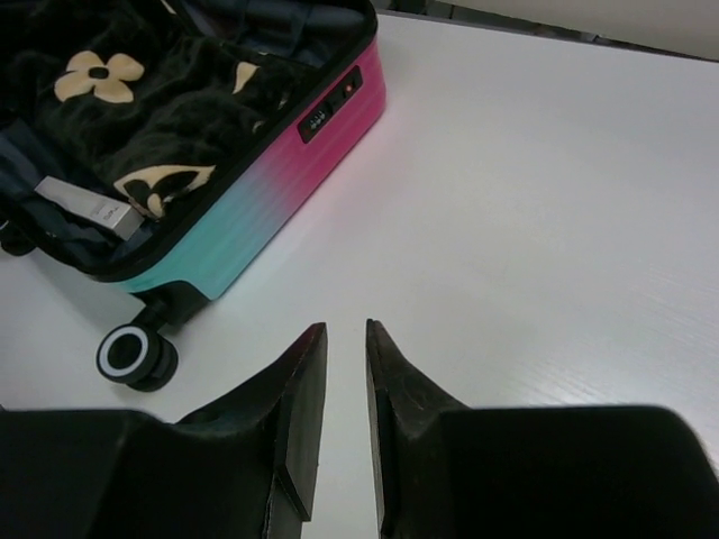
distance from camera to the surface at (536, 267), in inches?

15.2 inches

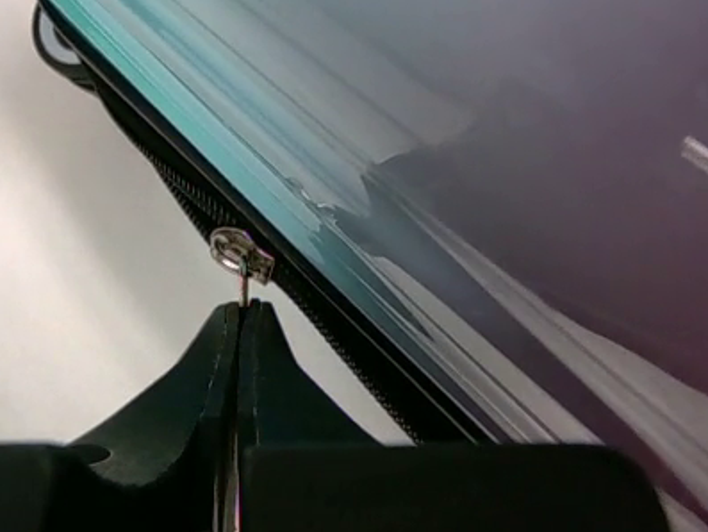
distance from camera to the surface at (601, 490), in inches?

1.4 inches

